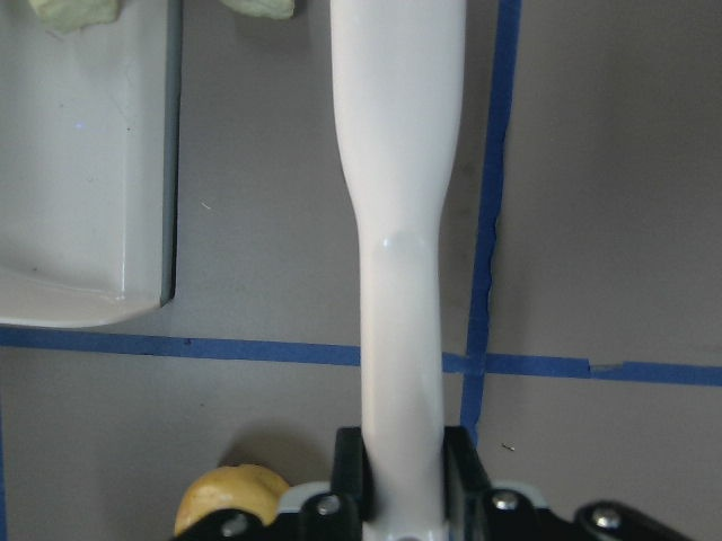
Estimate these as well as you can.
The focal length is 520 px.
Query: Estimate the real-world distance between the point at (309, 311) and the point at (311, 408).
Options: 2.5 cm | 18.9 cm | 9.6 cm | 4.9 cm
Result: 4.9 cm
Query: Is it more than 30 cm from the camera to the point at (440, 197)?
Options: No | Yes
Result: No
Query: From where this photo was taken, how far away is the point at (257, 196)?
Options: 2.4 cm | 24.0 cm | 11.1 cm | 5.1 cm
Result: 24.0 cm
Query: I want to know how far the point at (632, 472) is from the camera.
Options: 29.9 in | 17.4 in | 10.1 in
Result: 10.1 in
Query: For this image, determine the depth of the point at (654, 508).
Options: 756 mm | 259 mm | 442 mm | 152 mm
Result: 259 mm
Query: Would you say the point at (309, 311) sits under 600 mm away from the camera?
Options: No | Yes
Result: Yes
